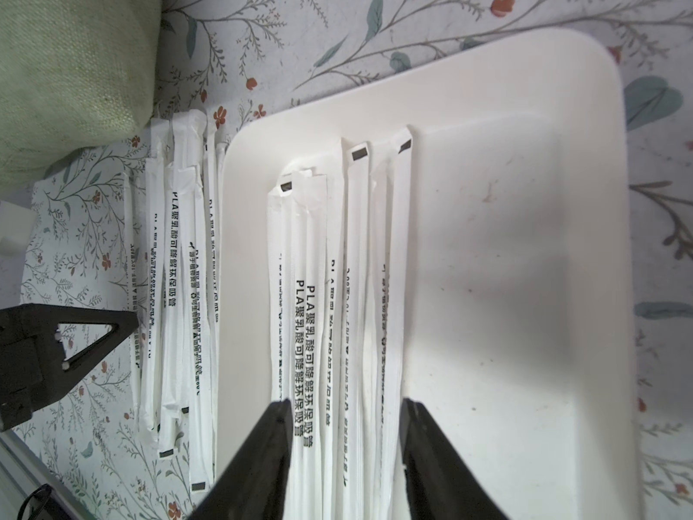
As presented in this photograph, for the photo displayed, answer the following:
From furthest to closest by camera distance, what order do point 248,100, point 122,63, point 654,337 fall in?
1. point 248,100
2. point 122,63
3. point 654,337

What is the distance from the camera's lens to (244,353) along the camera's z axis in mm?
185

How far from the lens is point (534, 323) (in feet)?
0.447

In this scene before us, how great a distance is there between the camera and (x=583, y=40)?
9.8cm

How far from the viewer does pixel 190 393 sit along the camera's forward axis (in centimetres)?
23.1

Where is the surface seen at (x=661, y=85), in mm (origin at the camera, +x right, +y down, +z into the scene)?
(131, -68, 120)

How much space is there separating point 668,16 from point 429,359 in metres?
0.173

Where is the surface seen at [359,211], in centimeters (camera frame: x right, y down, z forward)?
(0.8, -2.8, 17.7)

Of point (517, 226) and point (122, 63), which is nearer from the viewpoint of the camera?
point (517, 226)

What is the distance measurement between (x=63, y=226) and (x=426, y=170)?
463 millimetres

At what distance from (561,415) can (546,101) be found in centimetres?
13.3

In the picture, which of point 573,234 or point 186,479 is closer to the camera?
point 573,234

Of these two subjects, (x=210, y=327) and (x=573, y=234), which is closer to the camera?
(x=573, y=234)

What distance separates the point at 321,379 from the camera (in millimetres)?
183

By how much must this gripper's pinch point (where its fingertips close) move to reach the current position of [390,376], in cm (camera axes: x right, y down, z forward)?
(2.4, 1.2, 6.8)

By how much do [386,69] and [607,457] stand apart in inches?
8.06

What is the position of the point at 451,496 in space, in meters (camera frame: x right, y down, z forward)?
(0.022, 0.046, 0.062)

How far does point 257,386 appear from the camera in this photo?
0.192 m

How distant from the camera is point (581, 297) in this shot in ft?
0.424

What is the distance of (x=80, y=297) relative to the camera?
0.342m

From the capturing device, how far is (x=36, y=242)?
409mm

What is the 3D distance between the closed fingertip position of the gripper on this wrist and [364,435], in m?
0.088

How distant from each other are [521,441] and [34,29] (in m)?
0.335

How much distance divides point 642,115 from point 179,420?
13.45 inches

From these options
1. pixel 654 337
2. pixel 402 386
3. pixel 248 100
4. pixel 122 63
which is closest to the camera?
pixel 654 337

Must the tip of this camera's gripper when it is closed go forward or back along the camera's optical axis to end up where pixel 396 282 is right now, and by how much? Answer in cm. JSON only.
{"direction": "forward", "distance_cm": 6.9}

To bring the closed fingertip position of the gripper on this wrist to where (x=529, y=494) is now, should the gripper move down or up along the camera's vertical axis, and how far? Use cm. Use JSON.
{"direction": "down", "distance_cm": 5.0}
